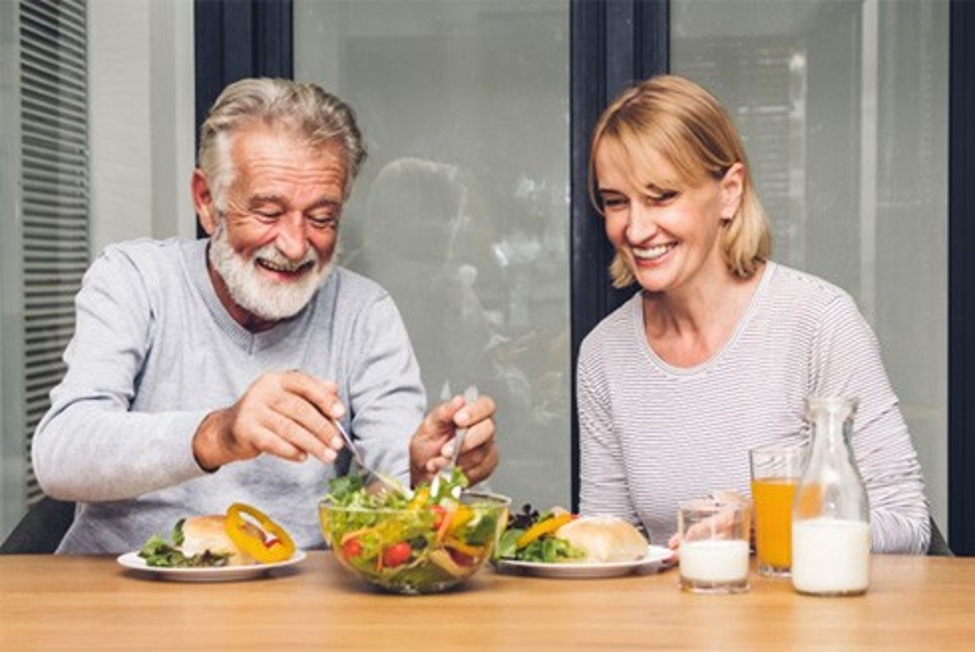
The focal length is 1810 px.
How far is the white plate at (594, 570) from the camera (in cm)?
235.7
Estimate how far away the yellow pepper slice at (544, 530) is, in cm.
240.6
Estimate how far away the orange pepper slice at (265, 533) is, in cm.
237.3
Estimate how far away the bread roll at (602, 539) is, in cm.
240.0
